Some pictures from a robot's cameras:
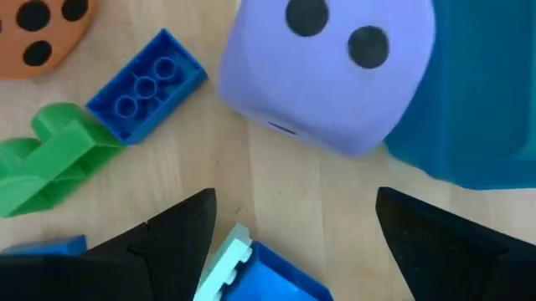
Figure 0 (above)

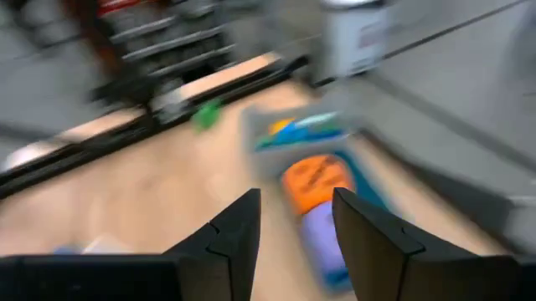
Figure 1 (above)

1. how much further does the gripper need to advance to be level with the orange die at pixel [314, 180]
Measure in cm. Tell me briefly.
24.2 centimetres more.
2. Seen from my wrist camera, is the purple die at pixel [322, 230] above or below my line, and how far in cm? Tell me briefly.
Shift 14.7 centimetres down to line up.
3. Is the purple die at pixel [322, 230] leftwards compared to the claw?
No.
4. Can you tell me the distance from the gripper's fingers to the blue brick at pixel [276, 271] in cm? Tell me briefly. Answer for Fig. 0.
I estimate 6.7 centimetres.
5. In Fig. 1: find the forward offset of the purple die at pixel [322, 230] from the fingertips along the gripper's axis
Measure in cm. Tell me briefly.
Looks like 17.5 centimetres.
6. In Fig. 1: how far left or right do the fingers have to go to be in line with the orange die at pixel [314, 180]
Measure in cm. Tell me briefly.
Looks like 5.2 centimetres to the right.
